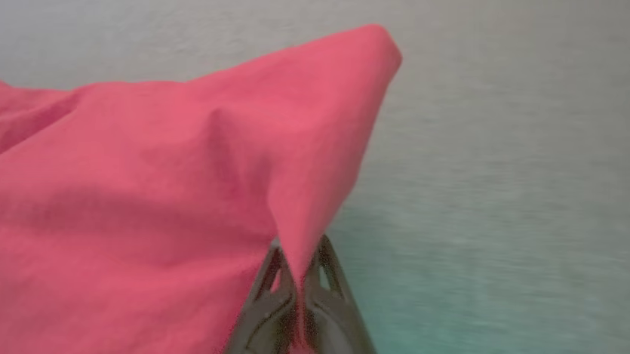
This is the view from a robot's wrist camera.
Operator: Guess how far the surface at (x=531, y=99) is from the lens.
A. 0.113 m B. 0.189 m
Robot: B.
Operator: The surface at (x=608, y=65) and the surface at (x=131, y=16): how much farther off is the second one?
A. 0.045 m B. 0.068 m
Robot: B.
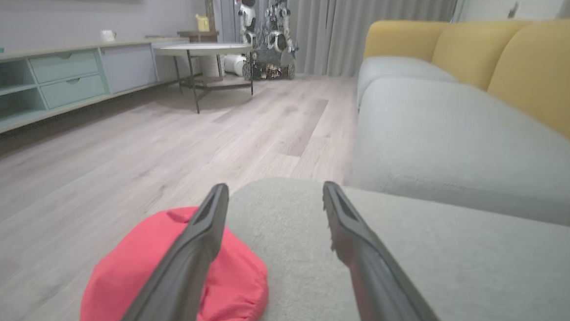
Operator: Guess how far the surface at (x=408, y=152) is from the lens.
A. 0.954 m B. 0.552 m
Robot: B.
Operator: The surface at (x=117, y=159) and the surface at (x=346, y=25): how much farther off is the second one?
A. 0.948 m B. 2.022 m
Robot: B.
